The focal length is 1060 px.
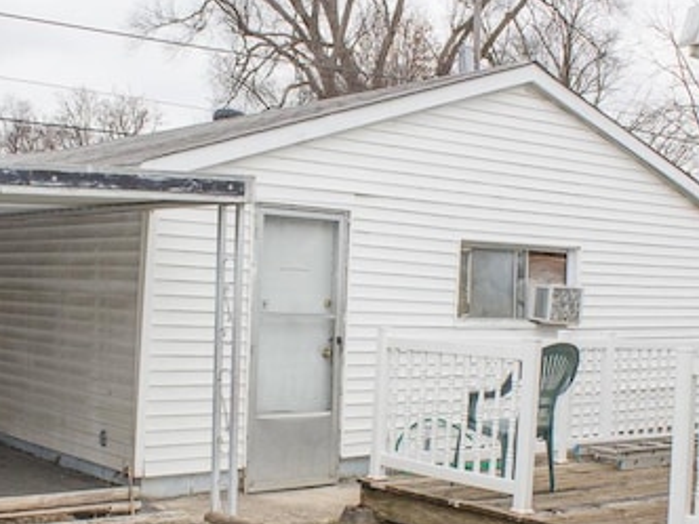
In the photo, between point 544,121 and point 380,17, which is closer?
point 544,121

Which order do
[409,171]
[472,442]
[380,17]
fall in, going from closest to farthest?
[472,442] → [409,171] → [380,17]

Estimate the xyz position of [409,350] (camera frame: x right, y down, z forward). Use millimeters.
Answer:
(402, 596, 7116)

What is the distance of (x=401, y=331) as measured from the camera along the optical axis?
8977 millimetres

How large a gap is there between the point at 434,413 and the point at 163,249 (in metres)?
2.32

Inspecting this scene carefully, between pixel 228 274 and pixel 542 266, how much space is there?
3.57 meters

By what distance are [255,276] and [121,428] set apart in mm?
1519

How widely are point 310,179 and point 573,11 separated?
2115cm

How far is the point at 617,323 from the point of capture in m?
10.8

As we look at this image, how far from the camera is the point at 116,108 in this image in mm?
35837

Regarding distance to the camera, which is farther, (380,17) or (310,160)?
(380,17)

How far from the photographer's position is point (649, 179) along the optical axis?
1107 cm

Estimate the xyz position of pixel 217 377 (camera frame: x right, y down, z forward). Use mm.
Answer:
(-847, 745, 6734)

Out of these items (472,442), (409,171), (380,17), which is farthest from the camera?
(380,17)

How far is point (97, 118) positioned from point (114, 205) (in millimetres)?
29995

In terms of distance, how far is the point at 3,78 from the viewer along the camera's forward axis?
1023 inches

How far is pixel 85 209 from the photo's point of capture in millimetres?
7848

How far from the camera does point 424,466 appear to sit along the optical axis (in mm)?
6839

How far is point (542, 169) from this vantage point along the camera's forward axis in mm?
10086

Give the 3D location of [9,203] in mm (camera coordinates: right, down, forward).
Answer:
(-2153, -374, 6606)

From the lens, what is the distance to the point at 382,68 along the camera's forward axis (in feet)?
87.8

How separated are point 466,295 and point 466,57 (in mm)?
3965
